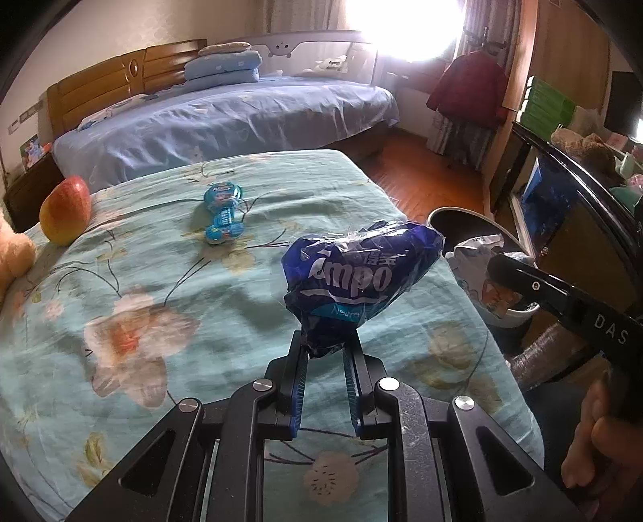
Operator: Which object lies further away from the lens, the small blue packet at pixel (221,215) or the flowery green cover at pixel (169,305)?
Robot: small blue packet
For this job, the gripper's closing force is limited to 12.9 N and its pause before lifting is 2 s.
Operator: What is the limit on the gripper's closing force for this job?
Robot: 12.9 N
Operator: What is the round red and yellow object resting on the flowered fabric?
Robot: It is a piece of fruit that looks like an apple.
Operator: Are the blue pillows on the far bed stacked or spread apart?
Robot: Stacked
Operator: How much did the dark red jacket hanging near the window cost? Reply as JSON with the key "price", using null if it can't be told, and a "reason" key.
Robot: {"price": null, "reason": "The photo does not show what the jacket cost."}
